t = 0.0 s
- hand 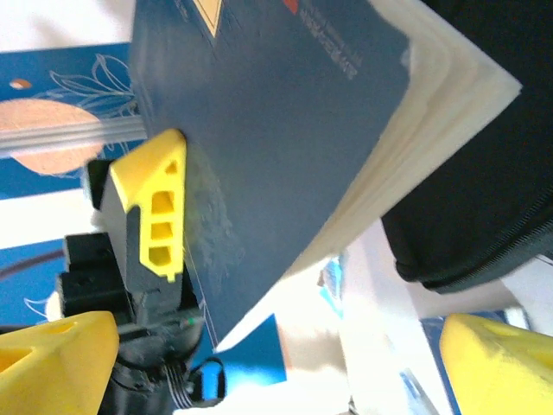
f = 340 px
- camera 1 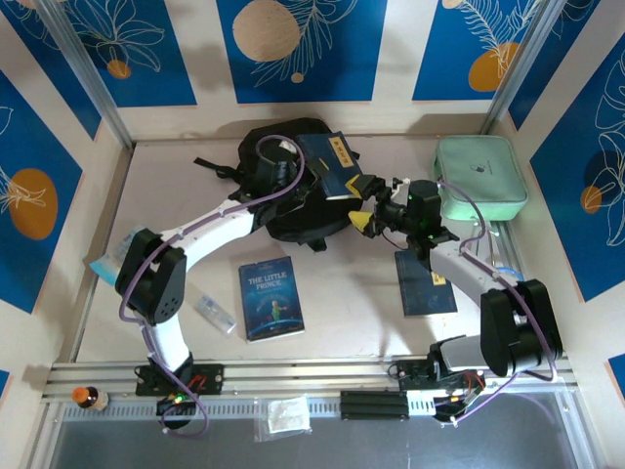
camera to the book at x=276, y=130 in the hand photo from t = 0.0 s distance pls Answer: 3.4 in
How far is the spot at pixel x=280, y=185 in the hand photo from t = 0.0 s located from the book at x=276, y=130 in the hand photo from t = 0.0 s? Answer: 0.6 in
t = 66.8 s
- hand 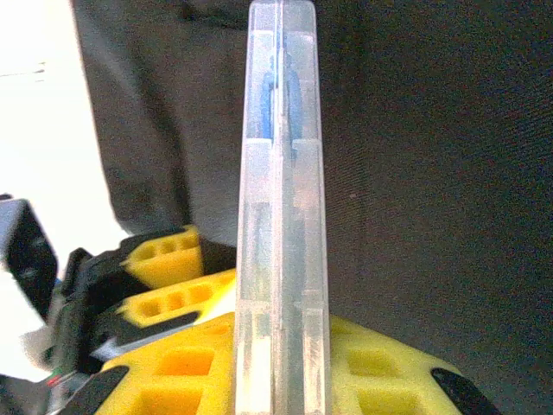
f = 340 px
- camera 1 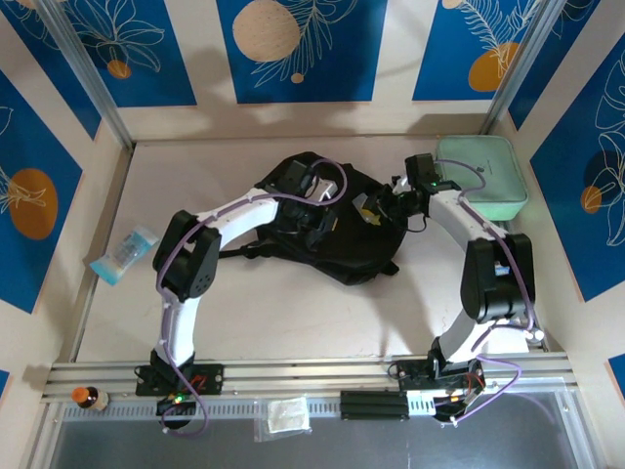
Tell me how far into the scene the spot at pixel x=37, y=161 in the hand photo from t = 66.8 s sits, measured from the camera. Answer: 27.5 in
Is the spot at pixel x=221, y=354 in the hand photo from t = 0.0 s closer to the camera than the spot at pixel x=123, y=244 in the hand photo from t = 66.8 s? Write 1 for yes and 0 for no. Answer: 0
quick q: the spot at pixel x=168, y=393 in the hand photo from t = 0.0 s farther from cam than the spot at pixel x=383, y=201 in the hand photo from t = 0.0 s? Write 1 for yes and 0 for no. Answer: 1
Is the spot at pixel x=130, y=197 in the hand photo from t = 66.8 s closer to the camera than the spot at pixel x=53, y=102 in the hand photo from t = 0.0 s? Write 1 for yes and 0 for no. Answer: 1
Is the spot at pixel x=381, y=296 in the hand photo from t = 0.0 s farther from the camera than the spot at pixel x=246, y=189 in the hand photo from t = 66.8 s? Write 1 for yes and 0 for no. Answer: 1
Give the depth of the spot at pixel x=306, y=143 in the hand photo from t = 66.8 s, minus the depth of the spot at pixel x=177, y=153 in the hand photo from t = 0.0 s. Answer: -2.8 in
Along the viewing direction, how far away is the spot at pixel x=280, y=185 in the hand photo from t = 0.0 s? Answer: 3.4 in
